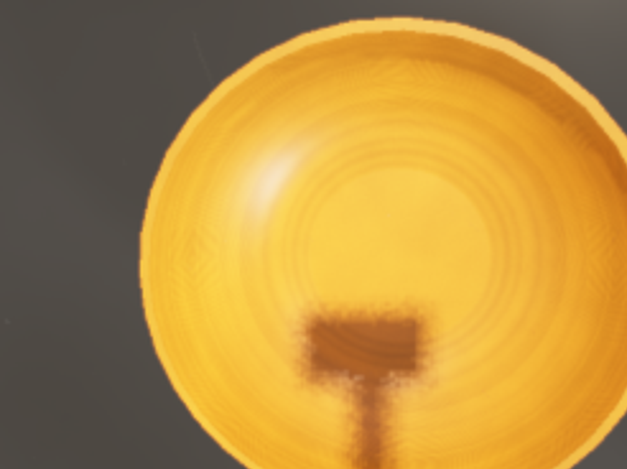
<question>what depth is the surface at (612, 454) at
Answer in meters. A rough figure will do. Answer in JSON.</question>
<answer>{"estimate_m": 0.28}</answer>
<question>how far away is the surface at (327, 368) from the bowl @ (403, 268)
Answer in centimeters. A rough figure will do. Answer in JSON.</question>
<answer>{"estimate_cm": 5}</answer>
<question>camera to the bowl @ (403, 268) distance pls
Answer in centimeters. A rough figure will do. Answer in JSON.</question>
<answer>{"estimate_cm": 28}</answer>
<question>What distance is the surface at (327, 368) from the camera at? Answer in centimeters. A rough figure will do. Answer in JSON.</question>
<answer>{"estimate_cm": 29}</answer>
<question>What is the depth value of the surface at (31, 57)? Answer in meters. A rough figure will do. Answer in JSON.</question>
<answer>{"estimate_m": 0.29}</answer>
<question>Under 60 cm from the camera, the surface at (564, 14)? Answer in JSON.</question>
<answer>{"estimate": true}</answer>
